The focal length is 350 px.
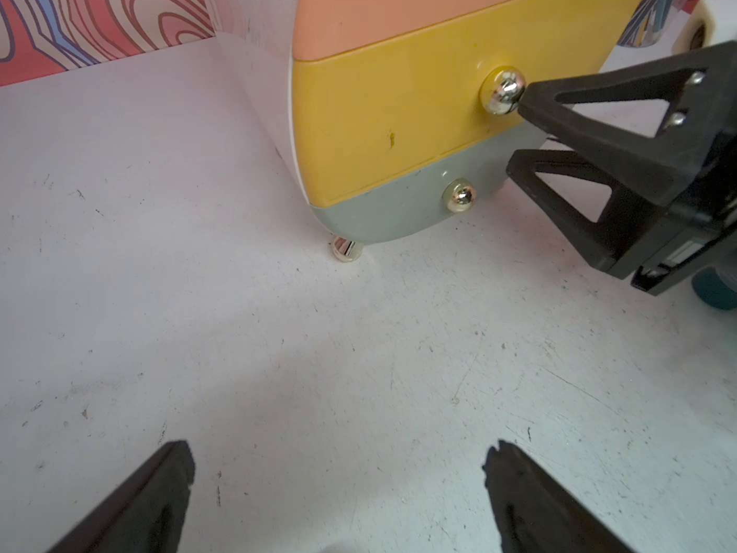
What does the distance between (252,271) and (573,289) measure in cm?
26.1

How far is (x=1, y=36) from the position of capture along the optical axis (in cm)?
36.8

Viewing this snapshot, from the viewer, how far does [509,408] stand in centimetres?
25.2

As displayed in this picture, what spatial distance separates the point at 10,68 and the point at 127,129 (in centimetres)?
21.0

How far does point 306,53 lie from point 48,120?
0.404 m

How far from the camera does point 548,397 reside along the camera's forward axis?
0.258 metres

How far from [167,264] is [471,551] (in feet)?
0.938

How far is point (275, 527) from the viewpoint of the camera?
20.9 centimetres

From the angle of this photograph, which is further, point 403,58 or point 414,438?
point 414,438

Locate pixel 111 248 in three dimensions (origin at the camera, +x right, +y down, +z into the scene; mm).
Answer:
(-225, -23, 287)

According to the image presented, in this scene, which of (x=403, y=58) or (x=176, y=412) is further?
(x=176, y=412)

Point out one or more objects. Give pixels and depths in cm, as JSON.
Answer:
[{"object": "teal paint can", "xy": [724, 293], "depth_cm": 28.9}]

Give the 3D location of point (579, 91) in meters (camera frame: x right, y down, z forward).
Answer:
(0.102, -0.085, 0.179)

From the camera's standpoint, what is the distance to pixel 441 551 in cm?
21.2

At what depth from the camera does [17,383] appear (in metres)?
0.232

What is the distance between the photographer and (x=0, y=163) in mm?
324

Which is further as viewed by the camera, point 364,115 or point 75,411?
point 75,411

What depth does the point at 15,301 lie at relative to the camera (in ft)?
0.851
